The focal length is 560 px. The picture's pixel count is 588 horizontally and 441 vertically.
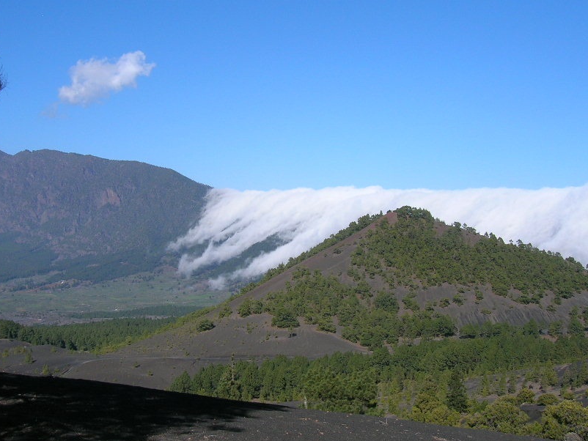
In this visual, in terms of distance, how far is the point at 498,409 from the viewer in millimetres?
29862

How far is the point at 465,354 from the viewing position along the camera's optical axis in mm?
74185

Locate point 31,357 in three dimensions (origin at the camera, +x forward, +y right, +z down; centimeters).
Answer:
(7120, -3295, 1723)

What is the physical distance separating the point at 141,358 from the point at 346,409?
49.6 metres

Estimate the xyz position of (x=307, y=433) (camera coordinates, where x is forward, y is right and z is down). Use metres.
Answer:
(10.12, 0.24, 3.79)

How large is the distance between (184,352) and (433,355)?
34.3 m

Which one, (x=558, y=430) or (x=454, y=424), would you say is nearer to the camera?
(x=558, y=430)

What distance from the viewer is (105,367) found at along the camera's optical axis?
6912cm

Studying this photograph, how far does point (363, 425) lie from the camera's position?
12.1 metres

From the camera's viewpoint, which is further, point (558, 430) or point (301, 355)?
point (301, 355)

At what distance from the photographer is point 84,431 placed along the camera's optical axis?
25.5ft

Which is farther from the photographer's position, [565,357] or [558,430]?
[565,357]

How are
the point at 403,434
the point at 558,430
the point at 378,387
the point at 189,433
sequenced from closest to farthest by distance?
the point at 189,433 → the point at 403,434 → the point at 558,430 → the point at 378,387

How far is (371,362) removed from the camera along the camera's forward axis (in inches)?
2878

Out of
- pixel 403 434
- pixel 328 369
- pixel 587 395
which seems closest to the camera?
pixel 403 434

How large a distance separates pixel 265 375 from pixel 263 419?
50927mm

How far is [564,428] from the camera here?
24.3 meters

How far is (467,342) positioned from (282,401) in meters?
35.4

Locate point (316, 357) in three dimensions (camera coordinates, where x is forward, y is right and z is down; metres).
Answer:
(77.51, 3.06, 18.78)

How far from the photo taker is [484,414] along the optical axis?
3089 cm

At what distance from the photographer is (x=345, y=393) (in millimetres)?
31880

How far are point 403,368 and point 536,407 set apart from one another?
31.1 meters

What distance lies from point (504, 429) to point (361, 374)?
1316cm
